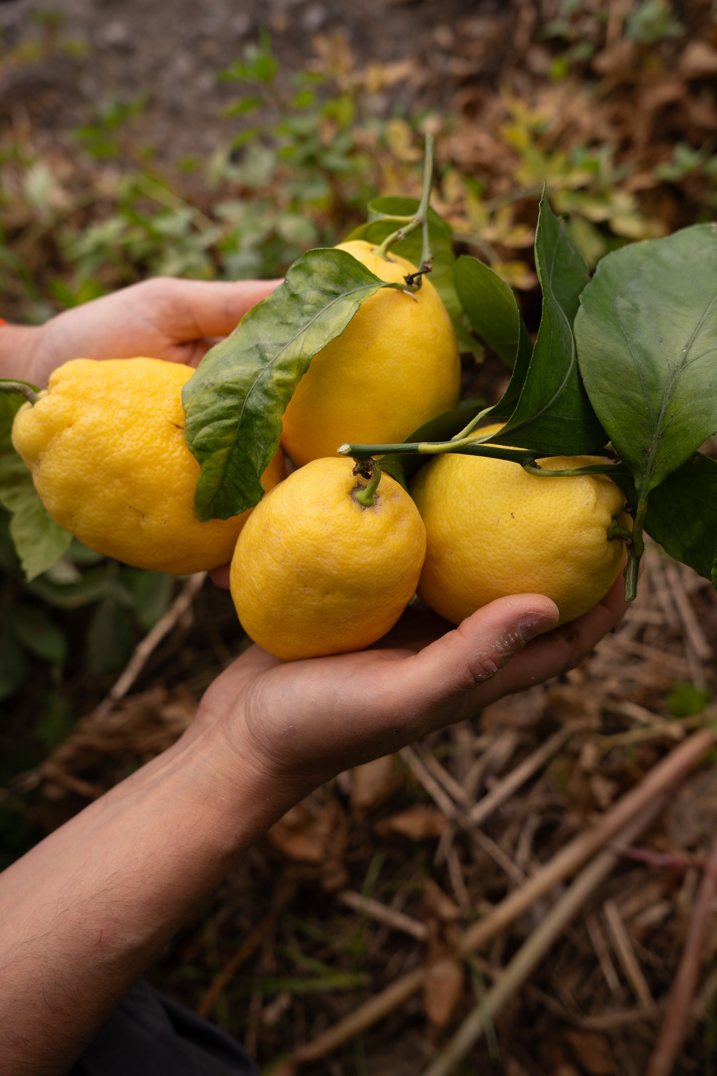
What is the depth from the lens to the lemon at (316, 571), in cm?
48.5
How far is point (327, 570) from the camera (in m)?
0.451
